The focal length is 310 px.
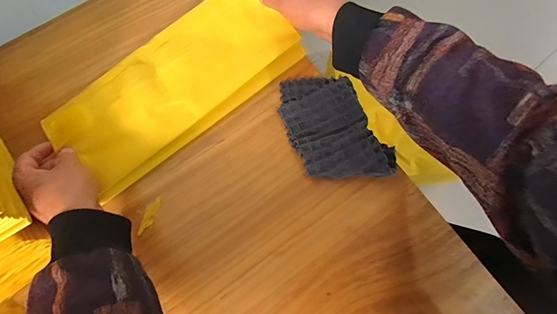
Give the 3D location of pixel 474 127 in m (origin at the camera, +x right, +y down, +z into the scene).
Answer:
(0.161, -0.024, 0.259)

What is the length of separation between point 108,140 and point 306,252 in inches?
10.21

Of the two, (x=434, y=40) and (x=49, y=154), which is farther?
(x=49, y=154)

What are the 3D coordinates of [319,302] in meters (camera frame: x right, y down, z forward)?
(0.044, 0.158, 0.341)

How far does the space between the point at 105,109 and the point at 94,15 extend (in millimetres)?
192

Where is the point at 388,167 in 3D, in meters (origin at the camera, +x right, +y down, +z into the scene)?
(0.125, 0.012, 0.356)

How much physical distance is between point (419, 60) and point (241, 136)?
0.213 metres

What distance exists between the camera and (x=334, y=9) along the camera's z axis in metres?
0.319

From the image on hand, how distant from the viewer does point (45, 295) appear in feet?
0.773

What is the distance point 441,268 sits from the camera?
35.1 centimetres

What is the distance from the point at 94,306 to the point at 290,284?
19.2 cm

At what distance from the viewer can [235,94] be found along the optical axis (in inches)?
14.93

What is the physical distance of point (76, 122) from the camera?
0.341 meters

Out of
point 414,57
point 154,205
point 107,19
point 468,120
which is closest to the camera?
point 468,120

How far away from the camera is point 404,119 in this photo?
1.016ft

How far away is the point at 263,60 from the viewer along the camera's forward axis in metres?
0.383

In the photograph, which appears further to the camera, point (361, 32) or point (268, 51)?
point (268, 51)

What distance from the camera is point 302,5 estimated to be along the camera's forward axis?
330 millimetres

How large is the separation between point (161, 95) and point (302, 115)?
0.173 m

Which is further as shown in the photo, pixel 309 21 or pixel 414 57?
pixel 309 21

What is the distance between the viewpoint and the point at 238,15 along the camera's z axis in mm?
385

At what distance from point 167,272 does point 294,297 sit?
0.474ft

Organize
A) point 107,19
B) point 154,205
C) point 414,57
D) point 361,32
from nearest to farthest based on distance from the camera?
1. point 414,57
2. point 361,32
3. point 154,205
4. point 107,19
